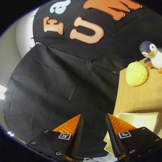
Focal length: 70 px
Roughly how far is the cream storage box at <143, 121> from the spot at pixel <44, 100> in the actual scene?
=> 897 millimetres
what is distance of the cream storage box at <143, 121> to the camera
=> 227 millimetres
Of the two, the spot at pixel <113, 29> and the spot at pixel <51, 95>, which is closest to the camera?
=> the spot at pixel <113, 29>
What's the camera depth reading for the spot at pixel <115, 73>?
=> 900 millimetres
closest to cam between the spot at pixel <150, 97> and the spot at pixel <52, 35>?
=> the spot at pixel <150, 97>
